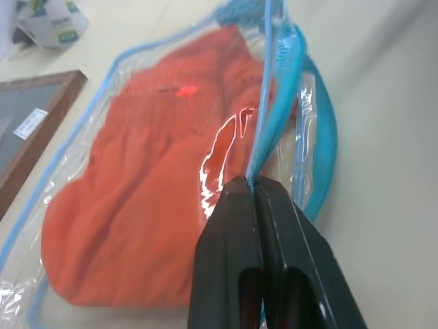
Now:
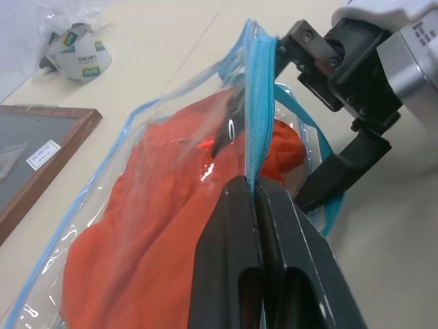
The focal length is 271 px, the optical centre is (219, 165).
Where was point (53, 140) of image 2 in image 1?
[39, 108]
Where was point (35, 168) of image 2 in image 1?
[25, 138]
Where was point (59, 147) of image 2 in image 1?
[46, 112]
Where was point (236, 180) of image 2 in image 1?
on the gripper
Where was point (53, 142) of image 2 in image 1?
[39, 109]
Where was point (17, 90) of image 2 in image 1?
out of view
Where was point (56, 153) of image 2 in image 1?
[44, 120]
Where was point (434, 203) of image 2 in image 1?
out of view
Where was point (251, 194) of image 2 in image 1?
on the gripper
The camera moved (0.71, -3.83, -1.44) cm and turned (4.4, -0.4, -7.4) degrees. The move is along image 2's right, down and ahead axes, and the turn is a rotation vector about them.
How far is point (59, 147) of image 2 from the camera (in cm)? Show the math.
In image 1: (46, 112)
Lens distortion: small
Without the rotation = (46, 112) rotated by (-4.4, 0.4, 7.4) degrees = (58, 112)
Disparity in y = 112 − 147 = -35 px
Pixels from centre = 112 − 165 = -53 px
Depth = (focal length × move down − pixels from centre × move ahead) ÷ disparity = (271 × (-3.83) − (-53) × (-1.44)) ÷ (-35) = (-1037.93 − 76.32) ÷ (-35) = -1114.25 ÷ (-35) = 31.8 cm
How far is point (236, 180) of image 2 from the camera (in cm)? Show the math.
In image 1: it moves with the camera, so can't triangulate
Depth by eye ≈ 8.3 cm
